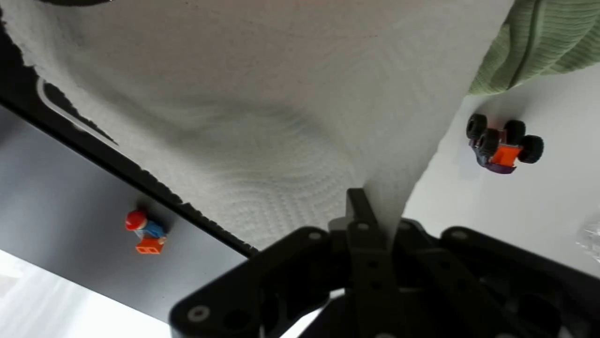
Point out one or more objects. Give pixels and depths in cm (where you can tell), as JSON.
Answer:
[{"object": "sheet", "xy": [263, 118]}, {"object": "toy truck", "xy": [504, 142], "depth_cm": 34.0}]

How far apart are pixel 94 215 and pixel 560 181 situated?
0.497 m

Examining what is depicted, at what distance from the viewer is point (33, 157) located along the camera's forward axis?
197mm

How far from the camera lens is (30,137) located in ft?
0.610

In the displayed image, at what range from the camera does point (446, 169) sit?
0.440 meters

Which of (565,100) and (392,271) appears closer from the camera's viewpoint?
(392,271)

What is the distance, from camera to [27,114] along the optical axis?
0.179 meters

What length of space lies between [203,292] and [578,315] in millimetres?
98

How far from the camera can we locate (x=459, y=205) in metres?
0.481

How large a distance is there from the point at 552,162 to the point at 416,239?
38.7 centimetres

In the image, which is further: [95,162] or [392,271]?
[95,162]

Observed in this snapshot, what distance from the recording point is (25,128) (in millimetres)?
182

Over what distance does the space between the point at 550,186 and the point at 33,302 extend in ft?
2.804

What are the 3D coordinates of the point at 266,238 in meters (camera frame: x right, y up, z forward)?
(-0.019, -0.036, 0.184)

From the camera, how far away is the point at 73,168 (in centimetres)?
20.0

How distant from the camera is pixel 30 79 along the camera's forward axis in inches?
6.95

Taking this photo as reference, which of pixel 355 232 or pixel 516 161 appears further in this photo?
pixel 516 161

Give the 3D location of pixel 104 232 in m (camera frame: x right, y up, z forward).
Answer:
(-0.141, -0.043, 0.244)
